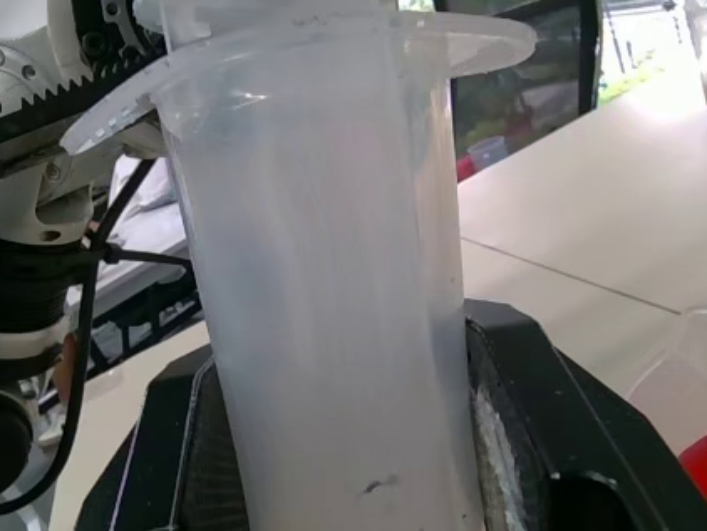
**Question:** Could you estimate how far pixel [260, 86] is from the camera? I need it in metres. Format: JSON
**Answer:** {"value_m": 0.071}

**Question:** how far is it pixel [354, 513] to pixel [401, 123]
I need it in metres. Format: JSON
**Answer:** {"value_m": 0.045}

**Question:** camera to pixel [401, 123] distance pls
I need it in metres. Format: JSON
**Answer:** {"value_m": 0.074}

**Question:** Could you estimate how far pixel [268, 205] is from the camera? I need it in metres. Format: JSON
**Answer:** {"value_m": 0.073}

**Question:** Pixel [52, 300]: how much farther than pixel [354, 513]? I need it in metres. Format: JSON
**Answer:** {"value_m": 0.177}

**Question:** At what distance from the camera does pixel [258, 190] appear? I need it in metres. Format: JSON
**Answer:** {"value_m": 0.073}

**Question:** Pixel [496, 25] — depth? I need it in metres. Format: JSON
**Answer:** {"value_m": 0.082}

